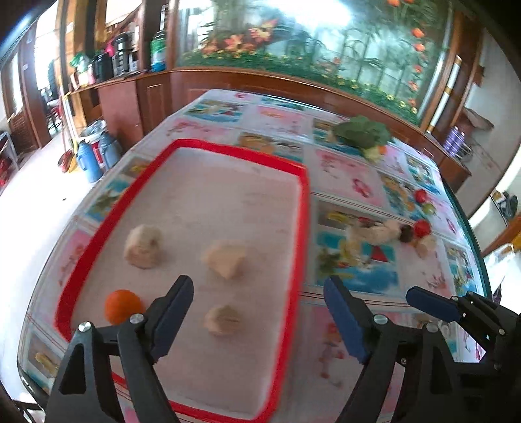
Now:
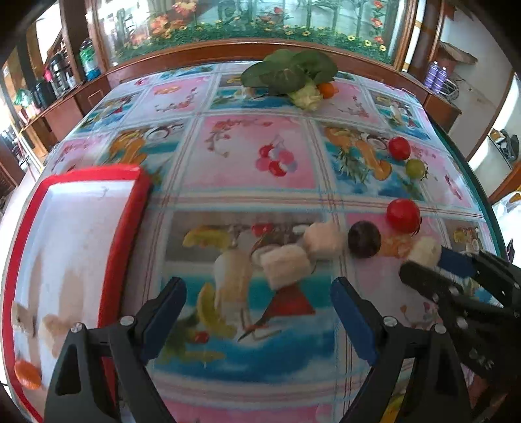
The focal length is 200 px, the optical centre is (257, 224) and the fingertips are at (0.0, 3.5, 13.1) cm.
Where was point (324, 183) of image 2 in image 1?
[385, 206]
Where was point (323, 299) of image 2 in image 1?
[391, 257]
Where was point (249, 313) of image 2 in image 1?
[363, 256]
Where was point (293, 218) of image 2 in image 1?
[375, 218]
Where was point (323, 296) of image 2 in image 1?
[391, 255]
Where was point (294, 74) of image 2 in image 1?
[370, 137]
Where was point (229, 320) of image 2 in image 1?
[355, 257]
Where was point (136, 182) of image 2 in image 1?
[302, 175]
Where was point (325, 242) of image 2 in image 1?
[394, 228]
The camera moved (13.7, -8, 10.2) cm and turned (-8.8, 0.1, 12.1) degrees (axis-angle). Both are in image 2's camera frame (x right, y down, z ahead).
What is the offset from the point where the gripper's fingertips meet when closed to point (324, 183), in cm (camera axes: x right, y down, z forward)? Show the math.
Match in image 1: (385, 206)
Lens distortion: too large to triangulate
Estimated depth ≈ 17.4 cm
Right of the camera ≈ 6.1 cm
Down from the camera ≈ -3.8 cm
From the fingertips = (right, down, depth) - fingertips = (6.1, -3.8, 17.4) - (0.0, 3.5, 13.1) = (6.1, -7.3, 4.3) cm
If I closed now, would that point be between the fingertips? no
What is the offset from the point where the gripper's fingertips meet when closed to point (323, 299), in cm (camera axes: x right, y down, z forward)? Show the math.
Match in image 1: (391, 257)
Lens distortion: large, but it mostly cancels out here
Corrected for the turn = (391, 257) rotated by (8.8, -0.1, -12.1) degrees = (391, 198)
Parallax in y = 198 - 299 = -101 px
Pixels from centre = 198 - 224 = -26 px
Depth = (focal length * move down - pixels from centre * move ahead) / parallax = (200 * (-8) - (-26) * 10.2) / (-101) = (-1600 - (-265.2)) / (-101) = -1334.8 / (-101) = 13.2 cm
Right of the camera ≈ 4.8 cm
Down from the camera ≈ 5.5 cm
From the fingertips = (right, down, depth) - fingertips = (4.8, 5.5, 13.2) - (0.0, 3.5, 13.1) = (4.8, 2.0, 0.1) cm
If I closed now, would that point be between the fingertips? no
